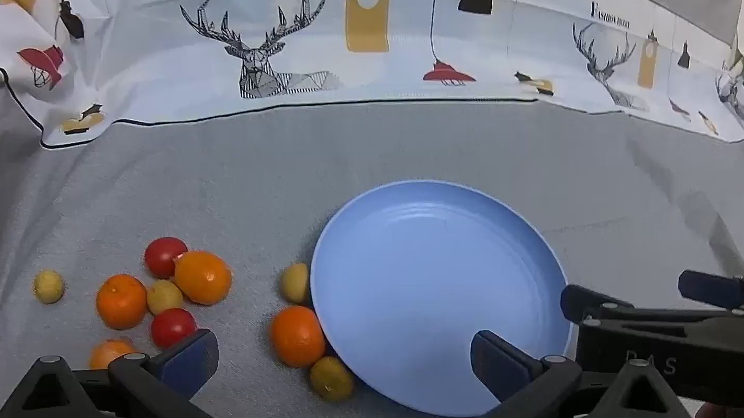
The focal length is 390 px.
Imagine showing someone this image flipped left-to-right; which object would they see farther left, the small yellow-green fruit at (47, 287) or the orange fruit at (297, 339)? the orange fruit
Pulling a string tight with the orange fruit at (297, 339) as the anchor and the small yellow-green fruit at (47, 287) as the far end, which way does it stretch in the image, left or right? left
